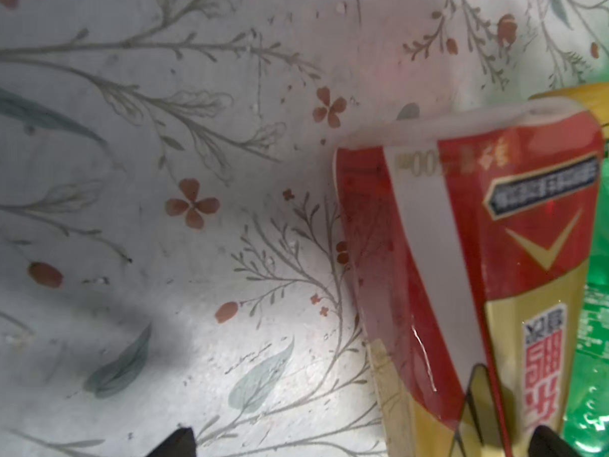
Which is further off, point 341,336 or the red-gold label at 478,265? Point 341,336.
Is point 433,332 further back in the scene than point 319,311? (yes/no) No.
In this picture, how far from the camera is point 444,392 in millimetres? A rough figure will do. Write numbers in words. Eighty-five millimetres.
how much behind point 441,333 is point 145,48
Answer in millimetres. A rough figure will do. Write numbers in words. Twenty-six millimetres.
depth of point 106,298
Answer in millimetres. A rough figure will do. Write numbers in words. One hundred twelve millimetres.
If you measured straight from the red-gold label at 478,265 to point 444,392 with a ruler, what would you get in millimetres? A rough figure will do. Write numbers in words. Thirty-seven millimetres.
